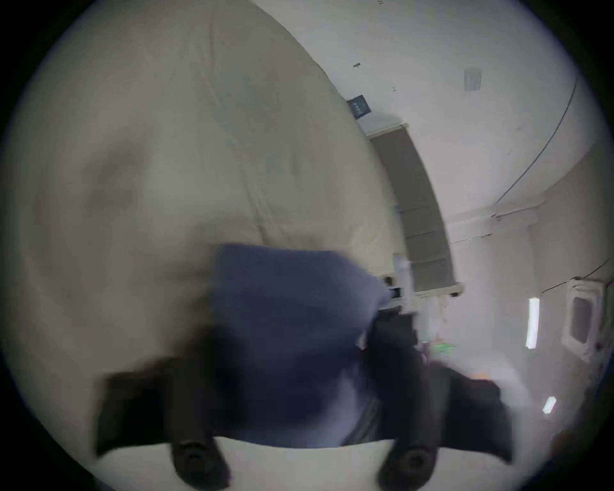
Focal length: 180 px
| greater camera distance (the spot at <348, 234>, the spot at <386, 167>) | spot at <386, 167> |
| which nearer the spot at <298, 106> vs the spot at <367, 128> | spot at <298, 106> |
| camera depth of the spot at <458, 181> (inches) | 74.6 |
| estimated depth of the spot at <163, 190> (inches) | 2.9 |
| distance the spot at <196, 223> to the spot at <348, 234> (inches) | 9.3 |
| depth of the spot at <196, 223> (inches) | 3.6 |
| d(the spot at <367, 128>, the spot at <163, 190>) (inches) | 57.6 |
